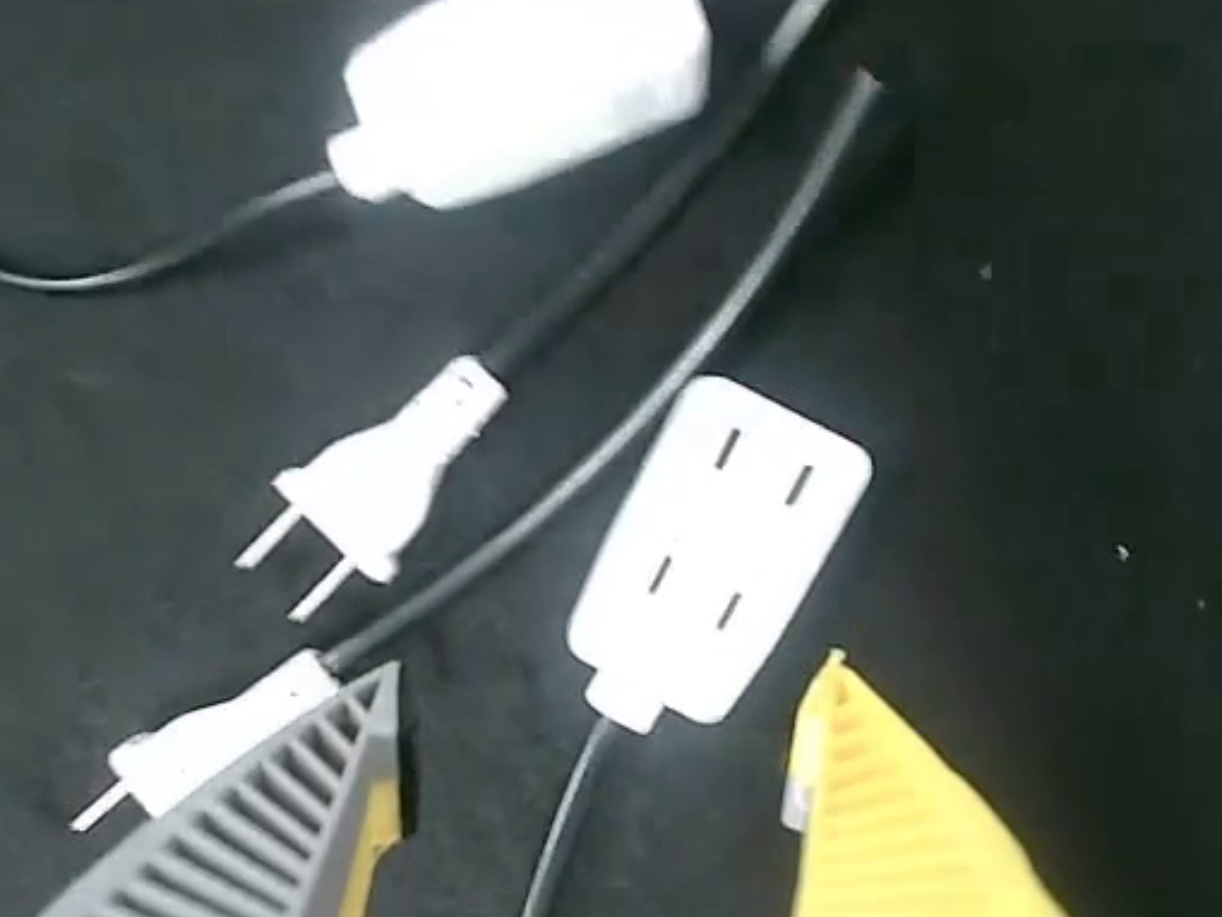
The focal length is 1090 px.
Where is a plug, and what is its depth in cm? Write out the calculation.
Pixel: (366, 493)
Edges: (344, 437), (410, 538)
Apparent size = √((410 - 344)² + (538 - 437)²) = 121 px
True size ≈ 1.9 cm
Depth = focal length · true size / apparent size = 1090 · 1.9 / 121 = 17.1 cm
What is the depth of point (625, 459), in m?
0.18
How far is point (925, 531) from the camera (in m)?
0.18
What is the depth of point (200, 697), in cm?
19.2
